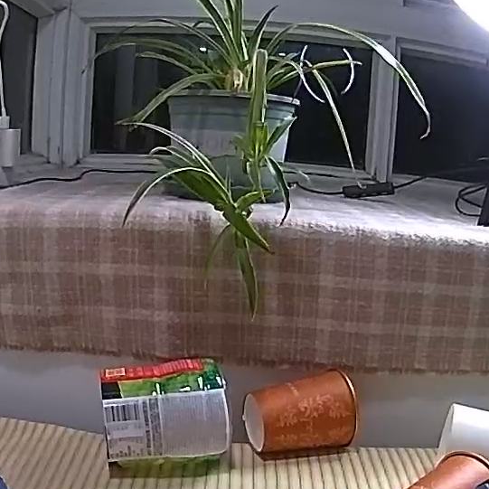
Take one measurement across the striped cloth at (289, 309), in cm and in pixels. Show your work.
Actual size ≈ 13.7 cm
Edges: (288, 364), (292, 210)
Apparent size = √((292 − 288)² + (364 − 210)²) = 154 px
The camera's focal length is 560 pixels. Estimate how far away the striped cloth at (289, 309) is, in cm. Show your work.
Distance = focal length × actual size / apparent size = 560 × 13.7 / 154 = 49.8 cm
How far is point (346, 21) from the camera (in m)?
1.064
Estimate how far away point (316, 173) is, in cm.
116.7
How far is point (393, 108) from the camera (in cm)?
112.7
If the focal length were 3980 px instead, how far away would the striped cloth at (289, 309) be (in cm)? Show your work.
Distance = focal length × actual size / apparent size = 3980 × 13.7 / 154 = 354.1 cm
